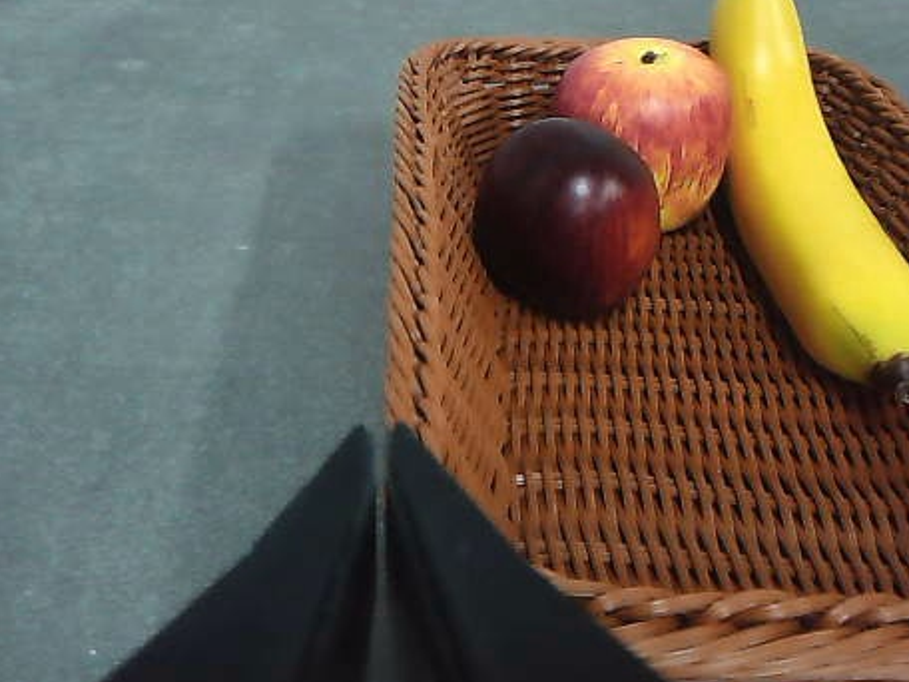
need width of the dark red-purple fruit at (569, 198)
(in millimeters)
62 mm.
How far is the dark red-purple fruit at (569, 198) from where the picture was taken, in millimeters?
292 mm.
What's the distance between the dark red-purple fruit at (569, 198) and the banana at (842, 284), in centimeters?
8.7 cm.
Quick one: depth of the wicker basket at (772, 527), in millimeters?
248 mm.
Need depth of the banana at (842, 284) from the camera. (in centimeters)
28.3 cm.
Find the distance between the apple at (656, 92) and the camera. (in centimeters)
33.4 cm.
